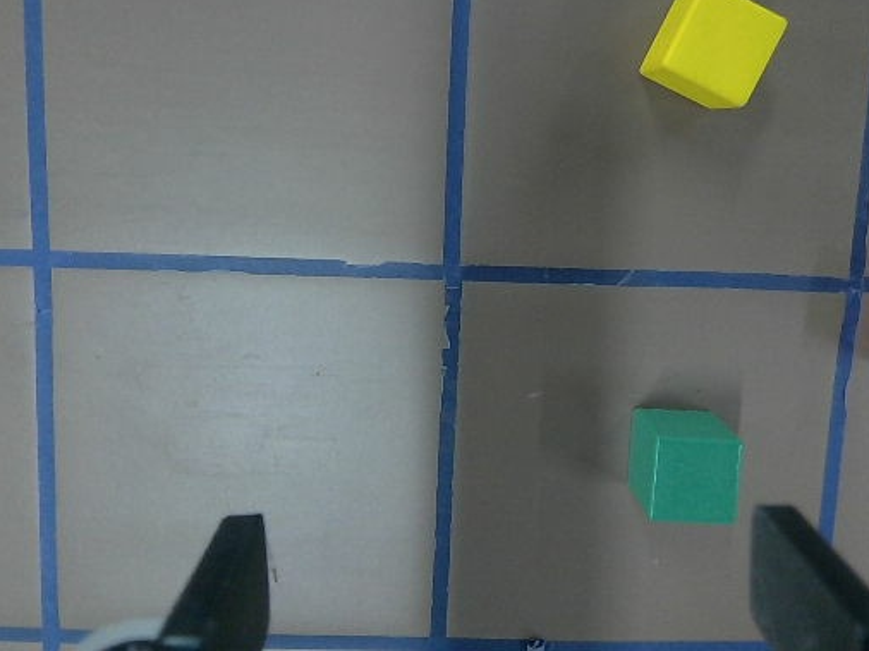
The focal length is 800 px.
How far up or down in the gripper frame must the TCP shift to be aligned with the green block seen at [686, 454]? Down: 0.091 meters
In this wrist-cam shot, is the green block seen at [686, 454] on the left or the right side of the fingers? Right
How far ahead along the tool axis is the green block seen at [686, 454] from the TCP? 0.271 meters
